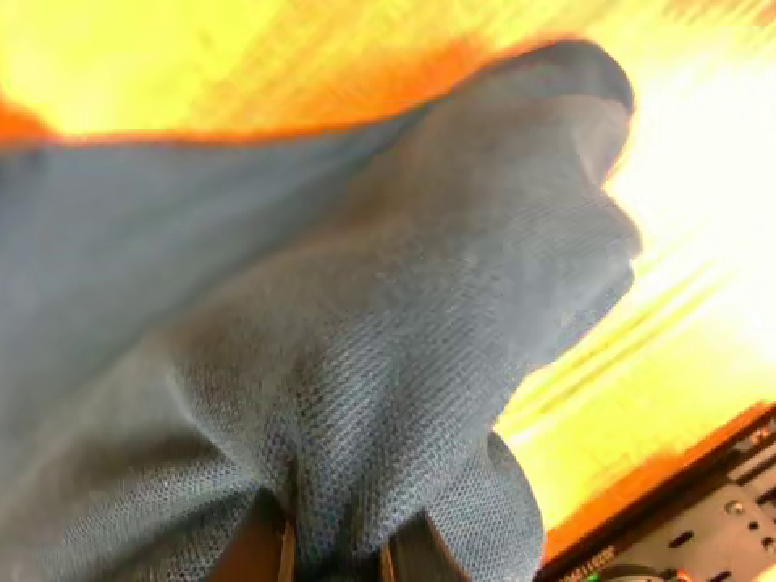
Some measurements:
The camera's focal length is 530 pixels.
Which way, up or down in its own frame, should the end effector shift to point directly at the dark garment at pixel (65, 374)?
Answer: down
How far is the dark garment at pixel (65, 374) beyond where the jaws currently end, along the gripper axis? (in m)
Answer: 0.168m
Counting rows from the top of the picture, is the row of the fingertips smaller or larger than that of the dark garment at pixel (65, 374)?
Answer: larger
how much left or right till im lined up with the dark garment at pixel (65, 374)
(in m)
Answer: 0.153m left
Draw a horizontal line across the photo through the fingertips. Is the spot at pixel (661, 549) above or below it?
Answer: below
